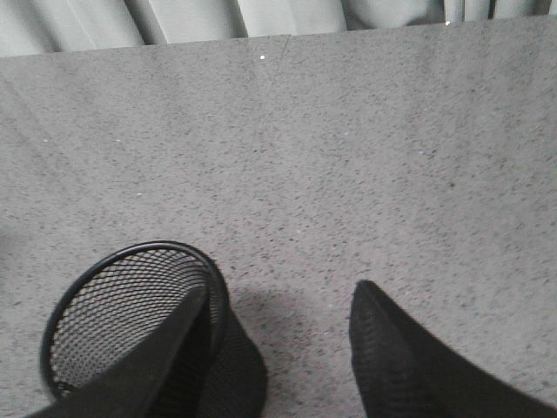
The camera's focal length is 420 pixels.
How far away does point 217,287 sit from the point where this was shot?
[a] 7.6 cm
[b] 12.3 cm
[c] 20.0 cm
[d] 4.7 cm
[c] 20.0 cm
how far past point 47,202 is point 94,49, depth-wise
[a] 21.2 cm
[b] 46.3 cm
[a] 21.2 cm
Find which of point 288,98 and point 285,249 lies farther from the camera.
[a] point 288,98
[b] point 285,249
[a] point 288,98
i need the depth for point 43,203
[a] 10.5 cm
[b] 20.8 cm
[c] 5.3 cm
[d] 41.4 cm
[d] 41.4 cm
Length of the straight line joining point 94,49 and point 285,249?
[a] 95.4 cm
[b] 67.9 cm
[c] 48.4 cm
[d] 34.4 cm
[c] 48.4 cm
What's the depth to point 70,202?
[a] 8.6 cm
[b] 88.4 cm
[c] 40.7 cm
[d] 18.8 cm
[c] 40.7 cm
